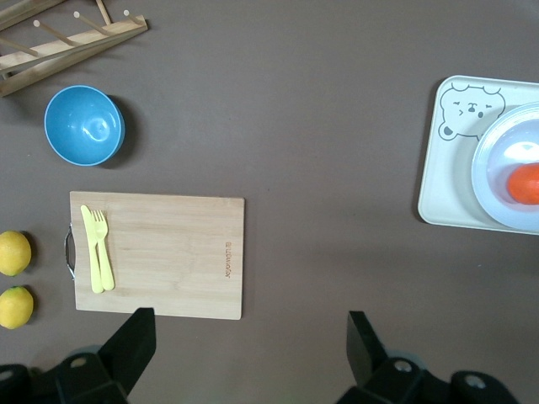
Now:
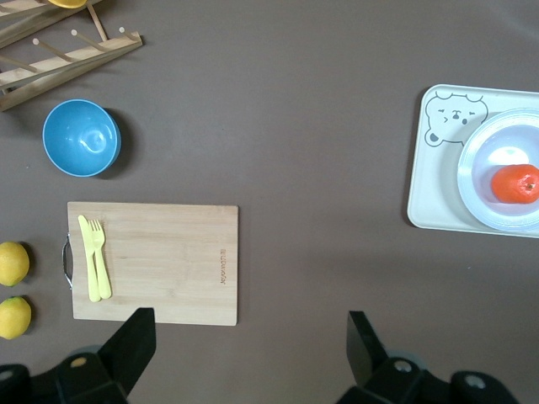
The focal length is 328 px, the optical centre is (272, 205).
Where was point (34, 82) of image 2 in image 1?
[35, 67]
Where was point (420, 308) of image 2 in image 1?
[428, 305]
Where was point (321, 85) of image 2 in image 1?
[332, 74]
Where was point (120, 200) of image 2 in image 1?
[123, 190]
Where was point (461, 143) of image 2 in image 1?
[477, 137]
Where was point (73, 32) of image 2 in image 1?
[76, 14]
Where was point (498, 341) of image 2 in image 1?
[507, 340]
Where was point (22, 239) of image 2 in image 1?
[23, 228]
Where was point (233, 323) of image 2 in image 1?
[237, 317]
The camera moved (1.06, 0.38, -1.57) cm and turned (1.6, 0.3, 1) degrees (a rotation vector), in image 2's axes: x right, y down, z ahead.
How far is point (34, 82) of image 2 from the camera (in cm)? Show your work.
In image 1: (35, 67)
Lens distortion: small
With the camera's turn undone = (35, 67) rotated by (-1.6, -0.3, -1) degrees = (33, 81)
Disparity in x = 33 − 34 = -1 px, too small to triangulate
Depth by eye ≈ 58.0 cm
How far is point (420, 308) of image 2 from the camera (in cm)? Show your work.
In image 1: (428, 305)
Lens distortion: small
With the camera's turn undone = (428, 305) rotated by (-1.6, -0.3, -1) degrees = (429, 312)
Disparity in x = 429 − 420 = 9 px, too small to triangulate
Depth by eye ≈ 64.0 cm
